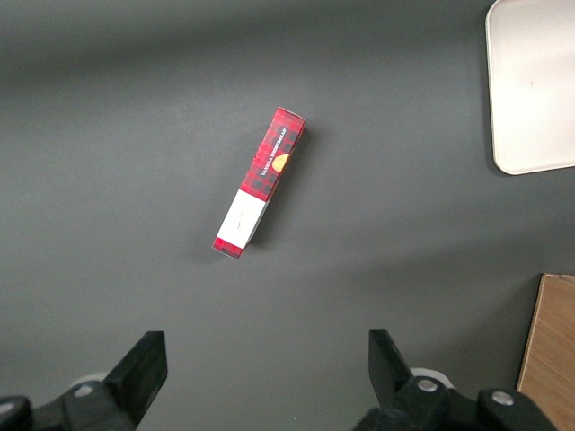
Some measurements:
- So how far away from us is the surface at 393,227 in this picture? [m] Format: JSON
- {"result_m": 0.550}
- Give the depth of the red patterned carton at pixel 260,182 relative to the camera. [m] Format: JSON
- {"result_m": 0.456}
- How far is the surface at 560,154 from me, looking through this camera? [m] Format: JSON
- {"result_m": 0.527}
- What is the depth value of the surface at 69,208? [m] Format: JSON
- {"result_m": 0.562}
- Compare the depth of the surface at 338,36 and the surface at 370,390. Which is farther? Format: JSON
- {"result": "surface at 370,390"}
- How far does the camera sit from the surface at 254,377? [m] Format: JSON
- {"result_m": 0.598}
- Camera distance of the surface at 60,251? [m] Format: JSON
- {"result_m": 0.572}
